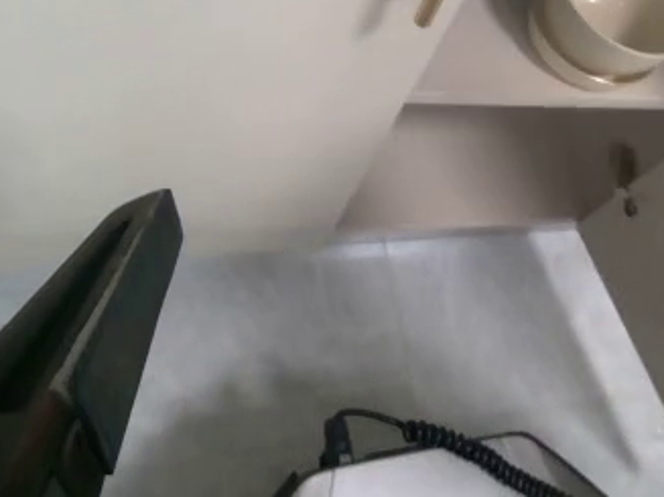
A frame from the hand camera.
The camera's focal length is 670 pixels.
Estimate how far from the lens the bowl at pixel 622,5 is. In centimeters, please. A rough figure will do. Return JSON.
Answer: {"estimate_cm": 62}
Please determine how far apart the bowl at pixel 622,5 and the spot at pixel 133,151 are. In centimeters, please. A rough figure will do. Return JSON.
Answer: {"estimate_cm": 47}
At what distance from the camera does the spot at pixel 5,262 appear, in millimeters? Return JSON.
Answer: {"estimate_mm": 686}
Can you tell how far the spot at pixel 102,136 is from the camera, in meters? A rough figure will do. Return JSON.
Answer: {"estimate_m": 0.51}
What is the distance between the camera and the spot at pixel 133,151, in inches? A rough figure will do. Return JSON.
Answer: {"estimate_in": 21}
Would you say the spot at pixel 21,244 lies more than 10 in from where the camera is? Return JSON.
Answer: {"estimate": true}
